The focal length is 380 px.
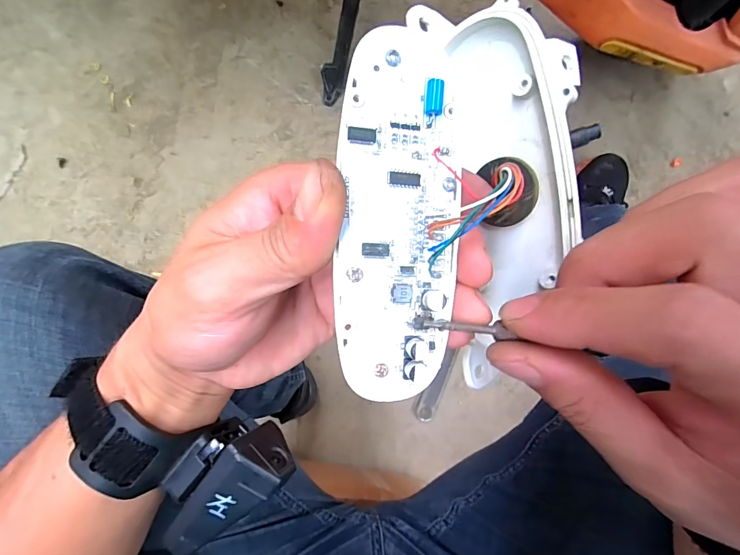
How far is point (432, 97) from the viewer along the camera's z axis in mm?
119

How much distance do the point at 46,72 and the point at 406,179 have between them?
33.70 inches

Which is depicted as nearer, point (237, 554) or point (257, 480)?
point (257, 480)

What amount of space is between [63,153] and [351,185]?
78.5cm

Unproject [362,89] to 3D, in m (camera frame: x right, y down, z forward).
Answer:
(-0.002, -0.058, 0.118)

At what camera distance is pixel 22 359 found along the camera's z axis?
20.1cm

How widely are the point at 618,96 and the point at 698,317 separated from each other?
0.85 m

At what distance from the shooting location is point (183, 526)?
18.9 centimetres

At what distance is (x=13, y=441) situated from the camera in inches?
8.23

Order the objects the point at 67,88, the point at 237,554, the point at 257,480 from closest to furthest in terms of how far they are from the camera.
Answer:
the point at 257,480 → the point at 237,554 → the point at 67,88

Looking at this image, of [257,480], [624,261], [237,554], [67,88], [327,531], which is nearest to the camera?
[624,261]

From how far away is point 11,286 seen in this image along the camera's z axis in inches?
8.14

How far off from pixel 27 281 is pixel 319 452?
0.56 metres

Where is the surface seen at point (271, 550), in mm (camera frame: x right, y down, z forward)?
(-79, 219, 309)

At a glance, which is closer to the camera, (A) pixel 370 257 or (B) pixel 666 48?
(A) pixel 370 257

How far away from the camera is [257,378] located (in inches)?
7.09

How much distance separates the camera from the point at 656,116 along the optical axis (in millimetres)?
743

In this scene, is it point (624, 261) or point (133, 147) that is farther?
point (133, 147)

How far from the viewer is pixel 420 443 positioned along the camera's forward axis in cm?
66.6

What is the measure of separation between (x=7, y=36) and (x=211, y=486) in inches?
36.06

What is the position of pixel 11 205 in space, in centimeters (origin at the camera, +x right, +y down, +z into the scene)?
(-61.2, -12.3, 65.7)

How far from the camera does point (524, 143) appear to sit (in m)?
0.14
